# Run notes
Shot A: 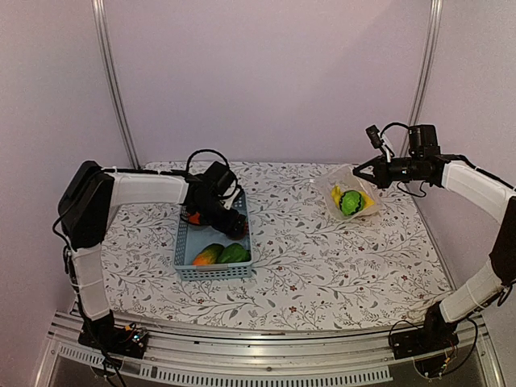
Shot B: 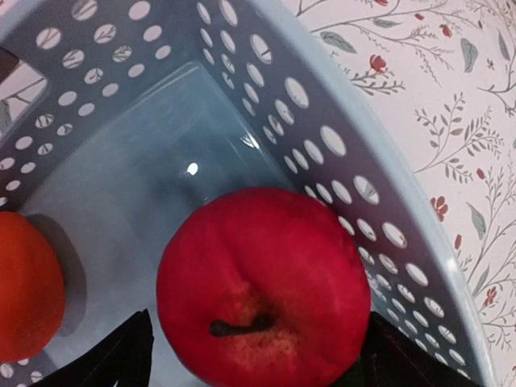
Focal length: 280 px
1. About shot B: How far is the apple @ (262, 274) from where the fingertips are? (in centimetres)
3.8
